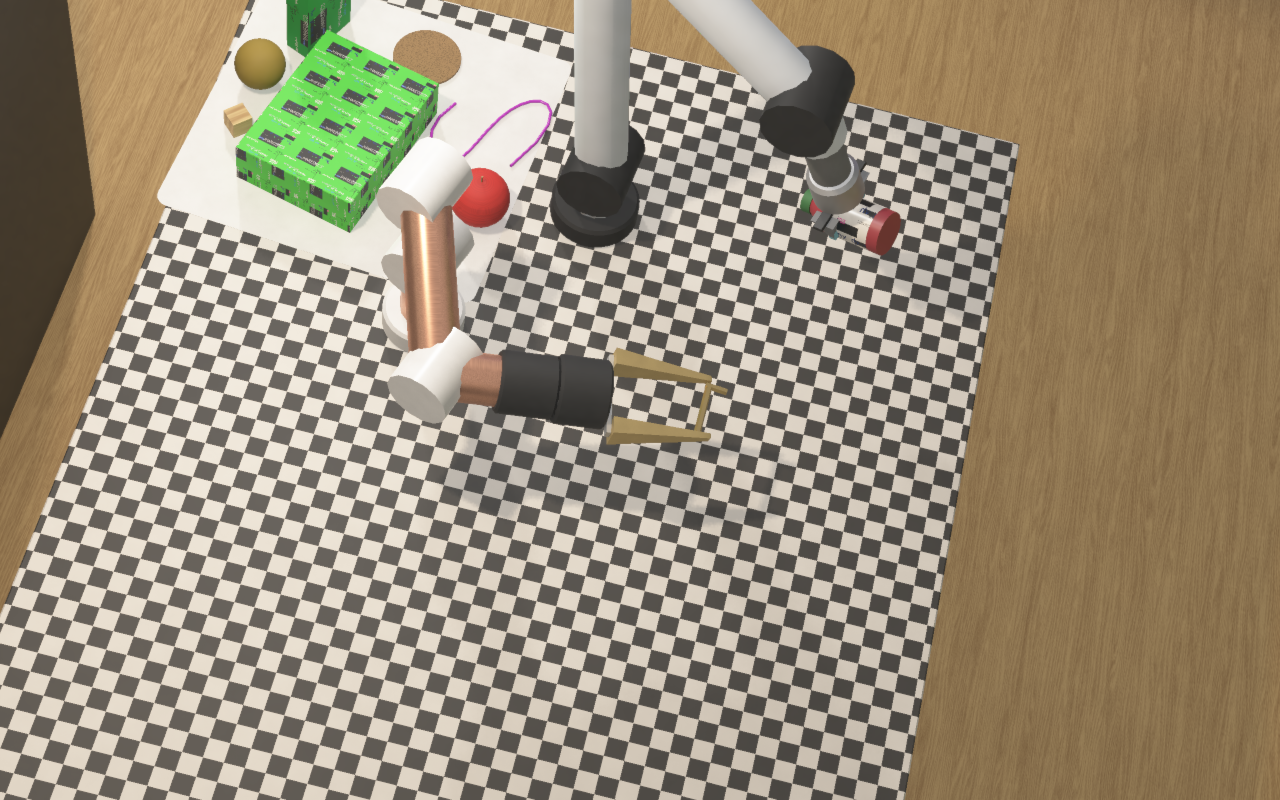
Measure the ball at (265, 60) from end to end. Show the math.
True span ≈ 6.4 cm
Edges: (237, 75), (282, 52)
Span in the image = √((282 - 237)² + (75 - 52)²) = 51 px
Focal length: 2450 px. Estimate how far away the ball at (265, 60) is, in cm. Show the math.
Distance = focal length · true span / span in the image = 2450 · 6.4 / 51 = 307.5 cm
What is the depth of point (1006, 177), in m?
3.279
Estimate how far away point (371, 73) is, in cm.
316.5
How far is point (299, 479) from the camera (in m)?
2.924
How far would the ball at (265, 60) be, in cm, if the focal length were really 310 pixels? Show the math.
Distance = focal length · true span / span in the image = 310 · 6.4 / 51 = 38.9 cm
